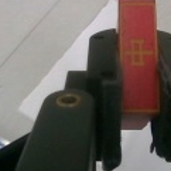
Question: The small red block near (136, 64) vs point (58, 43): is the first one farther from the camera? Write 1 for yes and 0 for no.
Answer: 0

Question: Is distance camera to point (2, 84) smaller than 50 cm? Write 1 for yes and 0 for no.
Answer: 1

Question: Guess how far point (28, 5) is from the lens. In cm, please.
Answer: Depth: 21.6 cm.

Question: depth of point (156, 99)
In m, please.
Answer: Depth: 0.087 m.

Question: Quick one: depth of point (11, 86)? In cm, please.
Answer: Approximately 19.4 cm.

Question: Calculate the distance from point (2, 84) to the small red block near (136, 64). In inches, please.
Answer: About 4.9 in.

